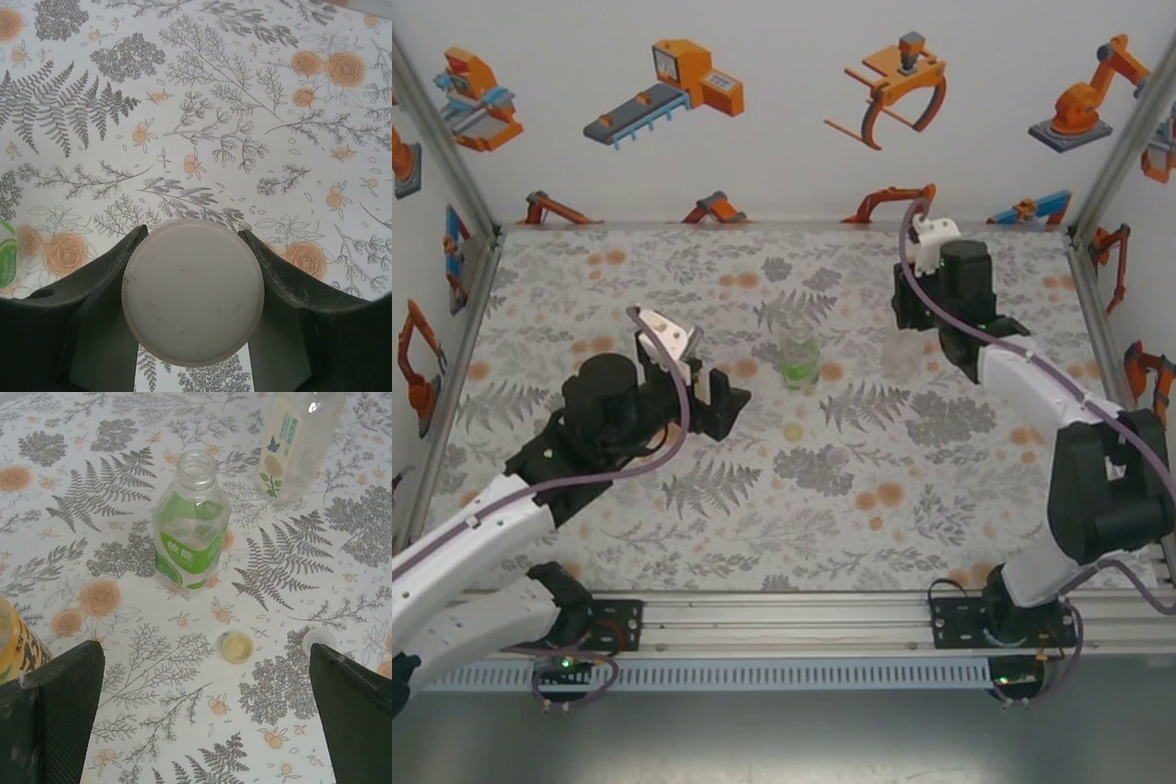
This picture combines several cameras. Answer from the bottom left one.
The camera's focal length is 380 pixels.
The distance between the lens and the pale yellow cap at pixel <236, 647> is 15.2 inches.
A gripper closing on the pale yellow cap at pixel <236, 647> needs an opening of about 1.3 inches.
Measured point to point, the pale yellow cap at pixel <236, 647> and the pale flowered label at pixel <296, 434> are 8.7 inches apart.
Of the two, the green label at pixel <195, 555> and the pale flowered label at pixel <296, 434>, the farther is the pale flowered label.
